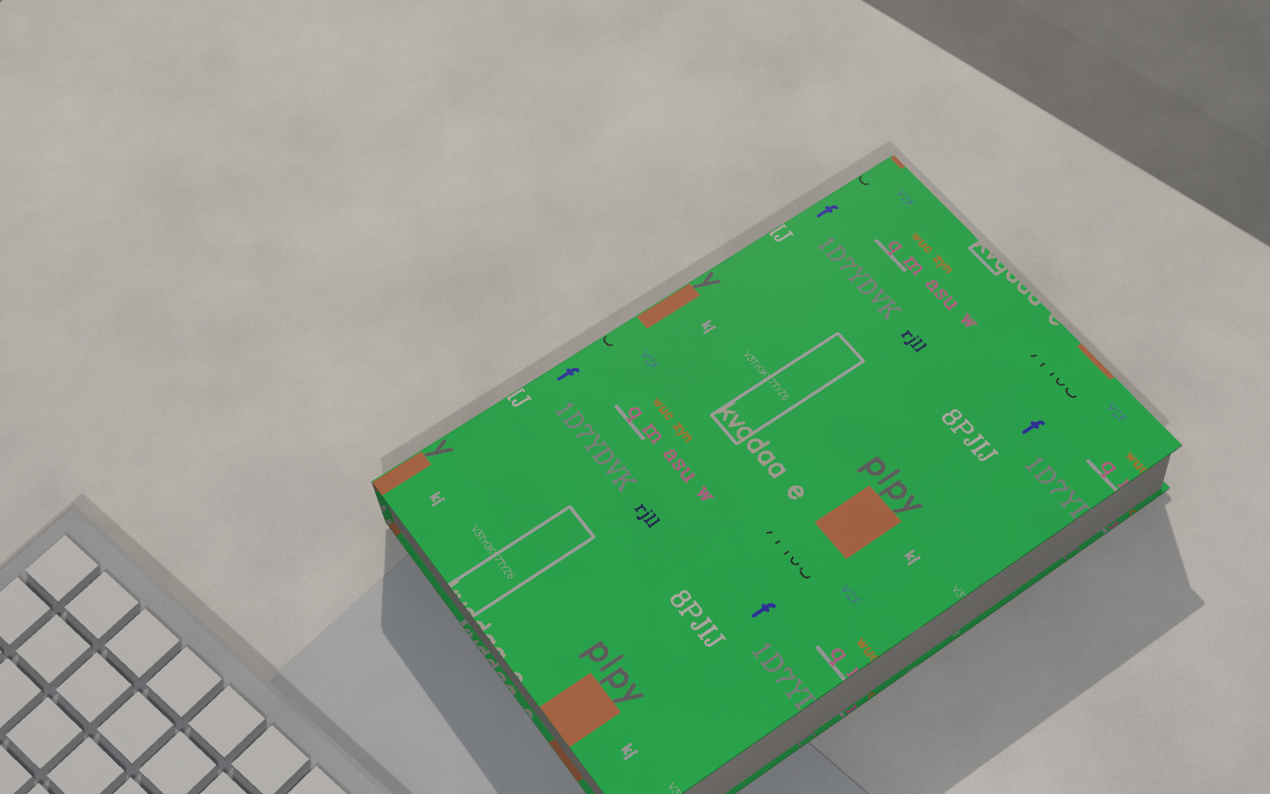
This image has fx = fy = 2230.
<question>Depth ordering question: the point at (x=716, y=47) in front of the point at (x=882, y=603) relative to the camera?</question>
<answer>Nope</answer>
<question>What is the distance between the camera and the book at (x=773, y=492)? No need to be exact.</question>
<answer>It's about 66 cm away.</answer>
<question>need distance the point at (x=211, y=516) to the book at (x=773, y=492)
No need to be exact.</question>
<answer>Around 18 cm, point to point.</answer>
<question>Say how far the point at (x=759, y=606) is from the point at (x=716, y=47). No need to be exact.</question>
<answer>About 24 cm, straight-line.</answer>
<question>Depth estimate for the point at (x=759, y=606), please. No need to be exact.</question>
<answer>Depth: 64 cm.</answer>
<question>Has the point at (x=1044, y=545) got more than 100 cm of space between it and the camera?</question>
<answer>Nope</answer>
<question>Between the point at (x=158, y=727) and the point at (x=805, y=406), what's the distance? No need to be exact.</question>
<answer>The distance is about 21 cm.</answer>
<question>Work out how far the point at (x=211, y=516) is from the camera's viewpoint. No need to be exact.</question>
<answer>Roughly 70 cm from the viewpoint.</answer>
